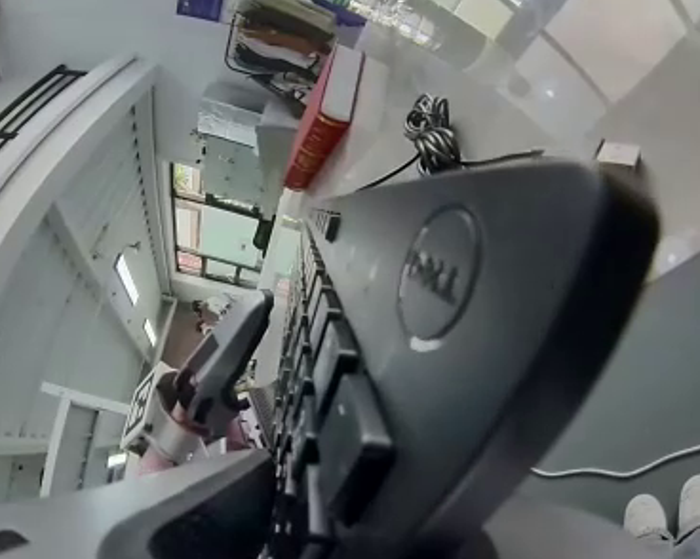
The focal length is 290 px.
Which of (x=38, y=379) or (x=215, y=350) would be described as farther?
(x=38, y=379)

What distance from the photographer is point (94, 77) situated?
182.6 cm

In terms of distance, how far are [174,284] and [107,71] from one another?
2.765m

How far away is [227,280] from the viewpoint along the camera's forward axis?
370.2 centimetres

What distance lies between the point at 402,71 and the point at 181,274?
13.511ft

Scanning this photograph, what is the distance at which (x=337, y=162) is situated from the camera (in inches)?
16.48

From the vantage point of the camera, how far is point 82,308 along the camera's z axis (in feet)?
8.379

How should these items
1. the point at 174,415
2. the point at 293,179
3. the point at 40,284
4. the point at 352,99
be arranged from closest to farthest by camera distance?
the point at 174,415, the point at 352,99, the point at 293,179, the point at 40,284

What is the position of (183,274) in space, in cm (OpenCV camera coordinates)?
(-231.8, -10.9, 361.7)

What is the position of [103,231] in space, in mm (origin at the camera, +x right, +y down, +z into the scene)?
(-2700, -625, 2505)

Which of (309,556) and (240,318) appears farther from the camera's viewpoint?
(240,318)

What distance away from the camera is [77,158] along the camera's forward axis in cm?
156.2

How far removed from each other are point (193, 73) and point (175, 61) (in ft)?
0.788

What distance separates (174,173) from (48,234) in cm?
179.2

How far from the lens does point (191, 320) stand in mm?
3444

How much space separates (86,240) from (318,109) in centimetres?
323.9

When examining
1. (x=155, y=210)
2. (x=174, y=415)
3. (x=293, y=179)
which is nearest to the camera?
(x=174, y=415)

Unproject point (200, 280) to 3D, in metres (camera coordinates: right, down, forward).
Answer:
(-2.057, -0.020, 3.646)

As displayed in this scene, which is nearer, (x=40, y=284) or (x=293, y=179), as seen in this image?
(x=293, y=179)

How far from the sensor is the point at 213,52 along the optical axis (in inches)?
93.85

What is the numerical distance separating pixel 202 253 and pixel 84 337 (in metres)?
1.976

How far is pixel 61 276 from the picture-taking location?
81.81 inches

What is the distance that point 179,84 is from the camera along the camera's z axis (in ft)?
8.416
